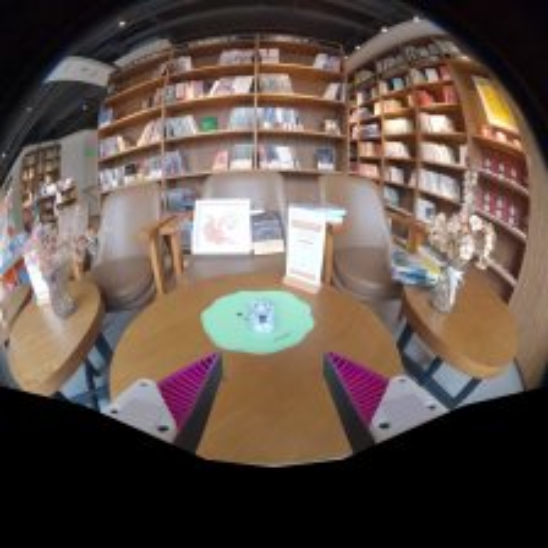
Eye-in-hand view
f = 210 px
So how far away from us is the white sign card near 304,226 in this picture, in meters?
0.524 m
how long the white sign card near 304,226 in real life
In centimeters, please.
18.5 cm
